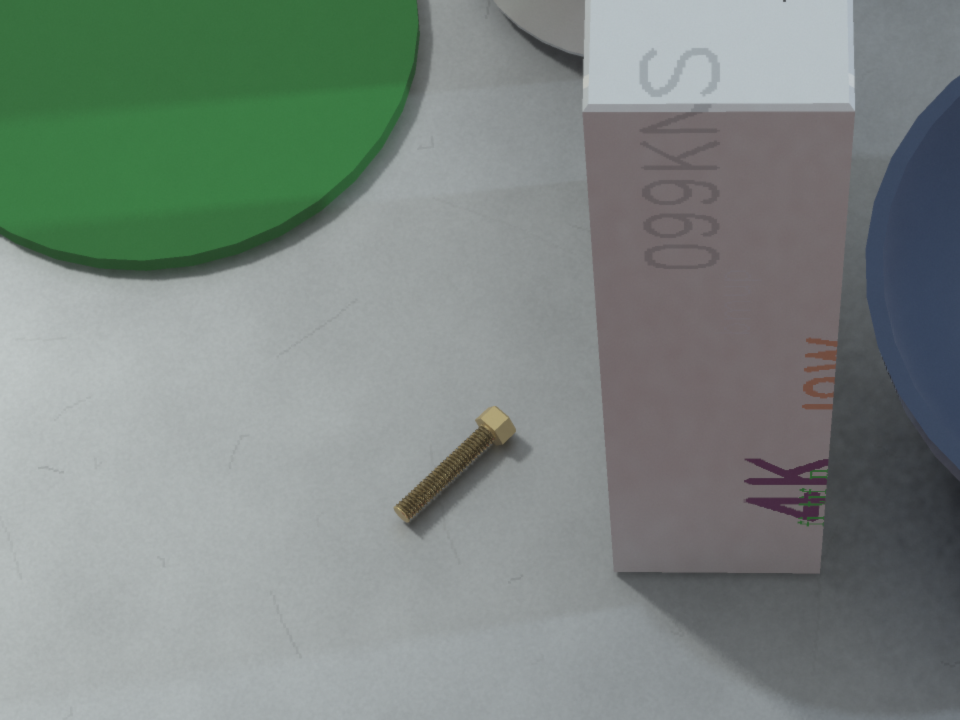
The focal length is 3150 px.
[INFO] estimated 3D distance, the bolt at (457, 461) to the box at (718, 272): 4.6 in
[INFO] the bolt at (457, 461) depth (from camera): 22.4 in
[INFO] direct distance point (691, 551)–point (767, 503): 0.9 in
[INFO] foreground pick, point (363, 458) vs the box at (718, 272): the box at (718, 272)
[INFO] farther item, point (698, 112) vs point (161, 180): point (161, 180)
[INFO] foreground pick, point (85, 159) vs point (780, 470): point (780, 470)
